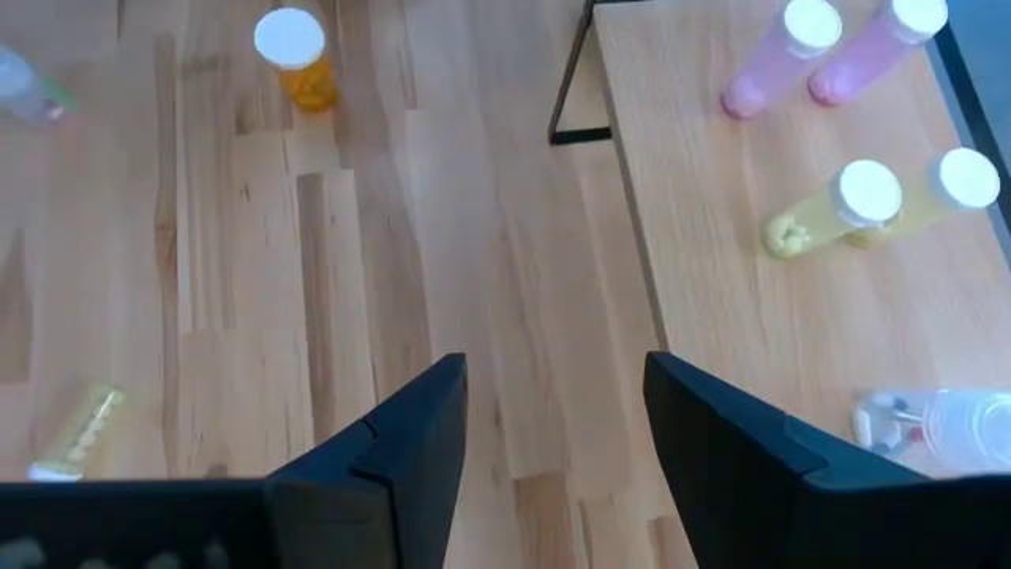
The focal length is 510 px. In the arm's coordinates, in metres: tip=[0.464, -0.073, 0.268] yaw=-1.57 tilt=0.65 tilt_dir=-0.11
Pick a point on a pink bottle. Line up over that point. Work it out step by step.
Pink bottle: at (806, 32)
Going straight down, the gripper lands at: (499, 416)
Error right in the picture ≈ 0.119 m
Error up in the picture ≈ 0.154 m
Picture right, in the arm's axes = (cos(yaw), sin(yaw)) = (cos(-1.57), sin(-1.57)) = (0.001, -1.000)
Picture up, in the arm's axes = (-sin(yaw), cos(yaw)) = (1.000, 0.001)
Move = error right × picture right + error up × picture up = 0.119 × (0.001, -1.000) + 0.154 × (1.000, 0.001) = (0.154, -0.119) m
Goal = tip + move = (0.464, -0.073) + (0.154, -0.119) = (0.618, -0.192) m
Distance to move = √(0.154² + (-0.119)²) = 0.195 m
Lined up to begin with (within 0.02 m)? 0.195 ≥ 0.02, so no
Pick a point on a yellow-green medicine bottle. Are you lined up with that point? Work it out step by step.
Yellow-green medicine bottle: at (858, 204)
Going straight down, the gripper lands at: (499, 416)
Error right in the picture ≈ 0.131 m
Error up in the picture ≈ 0.075 m
Picture right, in the arm's axes = (cos(yaw), sin(yaw)) = (cos(-1.57), sin(-1.57)) = (0.001, -1.000)
Picture up, in the arm's axes = (-sin(yaw), cos(yaw)) = (1.000, 0.001)
Move = error right × picture right + error up × picture up = 0.131 × (0.001, -1.000) + 0.075 × (1.000, 0.001) = (0.075, -0.131) m
Goal = tip + move = (0.464, -0.073) + (0.075, -0.131) = (0.539, -0.204) m
Distance to move = √(0.075² + (-0.131)²) = 0.151 m
Lined up (within 0.02 m)? 0.151 ≥ 0.02, so no
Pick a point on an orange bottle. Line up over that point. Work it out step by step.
Orange bottle: at (289, 38)
Going straight down, the gripper lands at: (499, 416)
Error right in the picture ≈ -0.153 m
Error up in the picture ≈ 0.248 m
Picture right, in the arm's axes = (cos(yaw), sin(yaw)) = (cos(-1.57), sin(-1.57)) = (0.001, -1.000)
Picture up, in the arm's axes = (-sin(yaw), cos(yaw)) = (1.000, 0.001)
Move = error right × picture right + error up × picture up = -0.153 × (0.001, -1.000) + 0.248 × (1.000, 0.001) = (0.248, 0.153) m
Goal = tip + move = (0.464, -0.073) + (0.248, 0.153) = (0.712, 0.080) m
Distance to move = √(0.248² + 0.153²) = 0.291 m
Lined up to begin with (within 0.02 m)? 0.291 ≥ 0.02, so no
